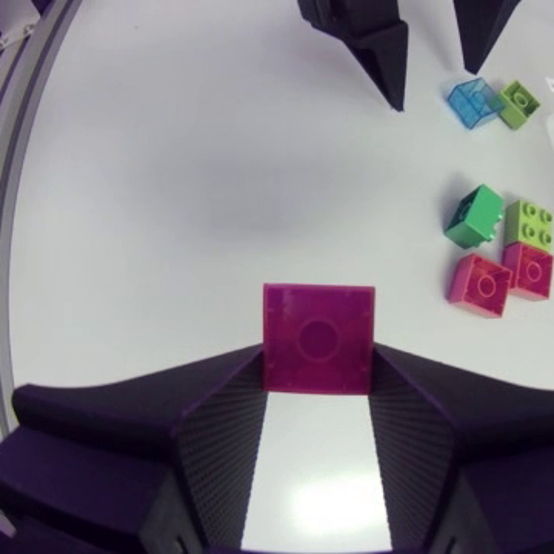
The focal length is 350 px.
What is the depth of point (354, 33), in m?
0.141
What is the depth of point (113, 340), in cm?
19.4
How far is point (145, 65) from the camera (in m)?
0.235
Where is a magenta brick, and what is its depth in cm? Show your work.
Pixel: (317, 325)
Opposite edges: (264, 337), (373, 340)
Size in the image = √((373 - 264)² + (340 - 337)²) = 109 px
Actual size ≈ 3.1 cm
Depth = focal length × actual size / size in the image = 350 × 3.1 / 109 = 10.0 cm
